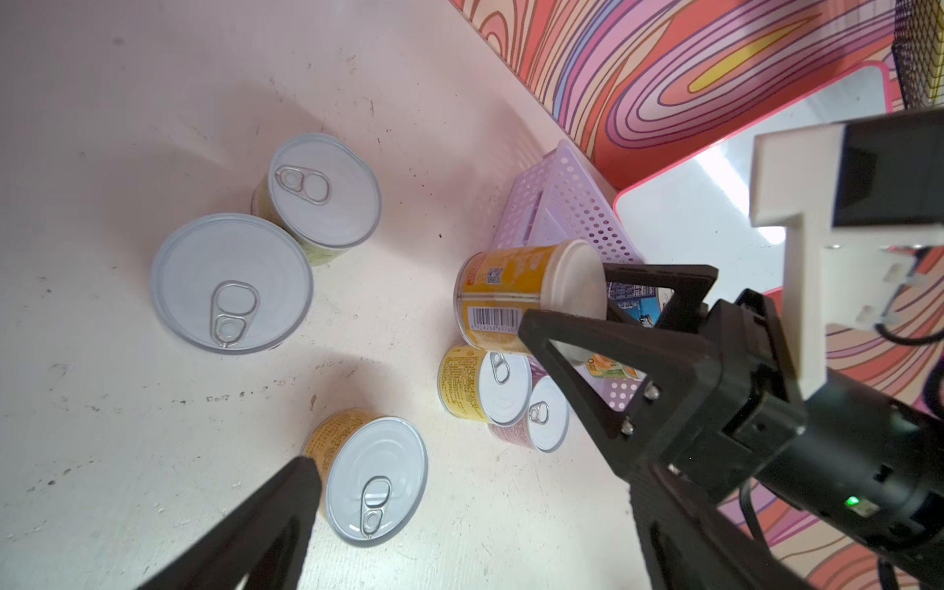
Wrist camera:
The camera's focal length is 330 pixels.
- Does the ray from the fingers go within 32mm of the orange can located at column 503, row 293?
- Yes
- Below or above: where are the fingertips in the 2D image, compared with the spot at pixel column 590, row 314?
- Below
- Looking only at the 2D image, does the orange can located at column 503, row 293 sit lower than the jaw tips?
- No
